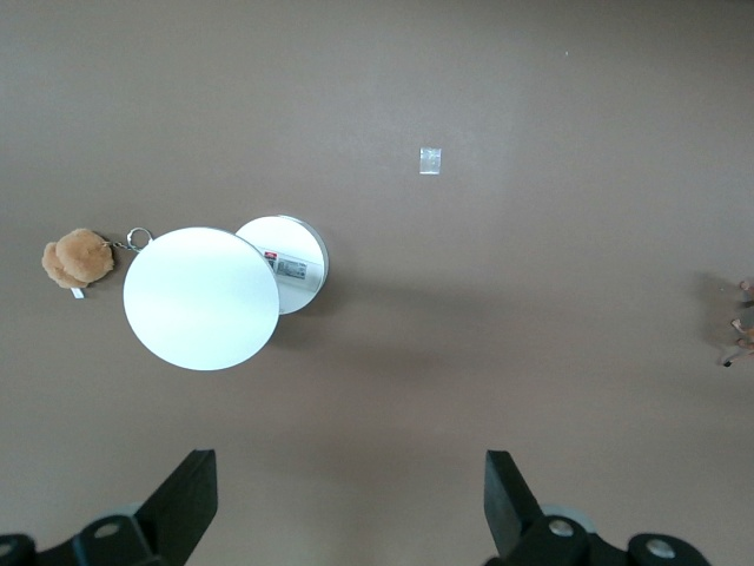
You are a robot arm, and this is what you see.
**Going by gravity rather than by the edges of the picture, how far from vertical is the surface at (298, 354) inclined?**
90 deg

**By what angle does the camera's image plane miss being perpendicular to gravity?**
11 deg

